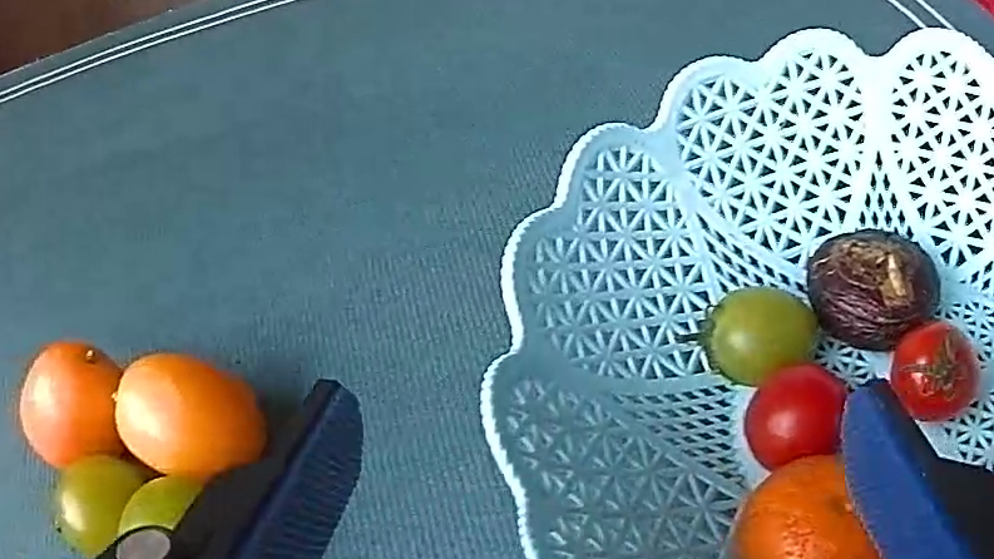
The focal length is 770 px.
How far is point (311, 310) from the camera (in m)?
0.240
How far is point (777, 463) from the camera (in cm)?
17.4
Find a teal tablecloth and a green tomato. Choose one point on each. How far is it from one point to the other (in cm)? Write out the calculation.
Teal tablecloth: at (354, 186), depth ~ 28.4 cm
Green tomato: at (760, 332), depth ~ 19.5 cm
Difference across the image ~ 14.0 cm
Depth difference = 28.4 - 19.5 = 8.9 cm
Total distance = sqrt(difference across the image**2 + depth difference**2) = sqrt(14.0**2 + 8.9**2) = 16.6 cm
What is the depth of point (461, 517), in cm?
18.8
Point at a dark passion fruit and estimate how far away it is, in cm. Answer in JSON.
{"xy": [873, 288], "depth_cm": 20.0}
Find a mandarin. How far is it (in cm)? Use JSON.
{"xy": [804, 537], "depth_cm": 14.5}
